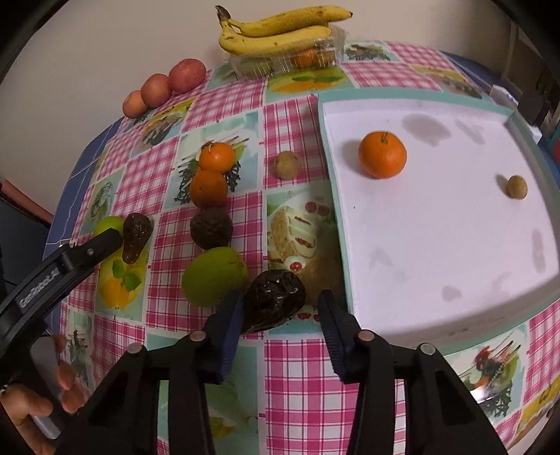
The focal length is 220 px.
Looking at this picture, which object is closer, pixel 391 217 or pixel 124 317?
pixel 391 217

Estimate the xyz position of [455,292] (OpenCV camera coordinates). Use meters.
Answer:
(0.130, 0.039, 0.116)

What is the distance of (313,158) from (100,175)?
1.380ft

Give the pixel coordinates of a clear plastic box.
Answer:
(287, 61)

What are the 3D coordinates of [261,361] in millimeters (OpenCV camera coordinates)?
(-13, 88, 140)

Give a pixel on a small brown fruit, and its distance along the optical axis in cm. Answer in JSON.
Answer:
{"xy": [286, 165], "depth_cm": 17.0}

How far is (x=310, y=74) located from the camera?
9.51 inches

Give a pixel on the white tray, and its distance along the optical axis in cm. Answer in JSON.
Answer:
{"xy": [336, 196], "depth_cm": 13.7}

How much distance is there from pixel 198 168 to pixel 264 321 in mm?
187

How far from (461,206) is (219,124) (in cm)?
28.2

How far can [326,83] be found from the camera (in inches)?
8.70

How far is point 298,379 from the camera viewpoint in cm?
12.8

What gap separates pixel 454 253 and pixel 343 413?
0.143 metres

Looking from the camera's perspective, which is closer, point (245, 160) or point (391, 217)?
point (391, 217)

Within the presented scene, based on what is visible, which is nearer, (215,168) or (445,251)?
(445,251)

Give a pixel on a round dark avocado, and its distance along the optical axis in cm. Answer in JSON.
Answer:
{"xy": [212, 228], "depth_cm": 15.8}

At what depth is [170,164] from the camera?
0.799 feet

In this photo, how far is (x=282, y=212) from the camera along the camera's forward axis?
0.176 meters

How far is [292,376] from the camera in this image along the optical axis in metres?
0.130

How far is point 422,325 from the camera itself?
0.117m

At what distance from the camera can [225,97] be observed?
0.265 m
